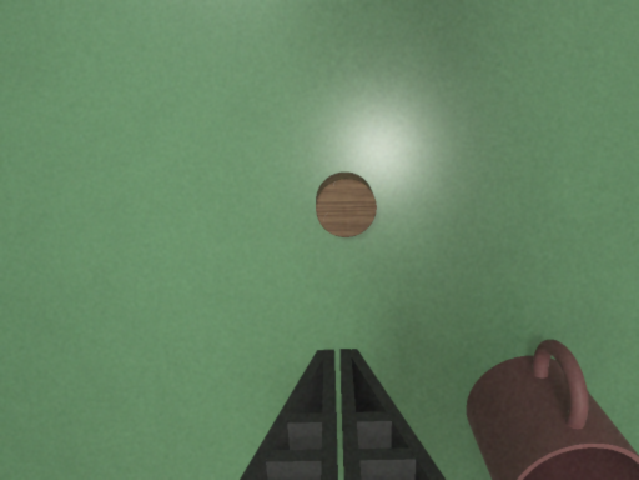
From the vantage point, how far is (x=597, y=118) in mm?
299

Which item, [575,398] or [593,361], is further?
[593,361]

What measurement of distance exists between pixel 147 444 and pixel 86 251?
0.527 ft

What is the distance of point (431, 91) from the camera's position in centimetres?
29.3

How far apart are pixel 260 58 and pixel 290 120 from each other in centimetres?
3.9

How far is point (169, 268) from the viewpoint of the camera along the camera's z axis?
33.2cm

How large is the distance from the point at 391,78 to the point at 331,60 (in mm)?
36

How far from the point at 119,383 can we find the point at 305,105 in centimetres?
23.9

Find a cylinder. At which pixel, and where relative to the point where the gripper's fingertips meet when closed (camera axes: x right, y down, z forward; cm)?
[345,204], offset (1.1, -5.1, 18.7)

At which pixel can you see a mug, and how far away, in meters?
(542,423), 0.300 meters

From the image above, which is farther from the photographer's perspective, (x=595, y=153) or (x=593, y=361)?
(x=593, y=361)

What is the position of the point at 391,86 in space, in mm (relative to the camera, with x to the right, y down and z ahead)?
(42, -89, 292)

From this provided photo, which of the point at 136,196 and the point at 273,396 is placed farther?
the point at 273,396

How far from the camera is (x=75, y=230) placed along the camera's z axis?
32.2 centimetres

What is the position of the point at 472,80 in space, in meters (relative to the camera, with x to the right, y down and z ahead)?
(0.089, -0.092, 0.291)

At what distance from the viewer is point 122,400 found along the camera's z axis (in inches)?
14.56

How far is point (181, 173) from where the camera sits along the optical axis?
1.015 feet

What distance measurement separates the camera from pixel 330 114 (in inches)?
11.71

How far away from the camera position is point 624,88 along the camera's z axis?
0.962 ft
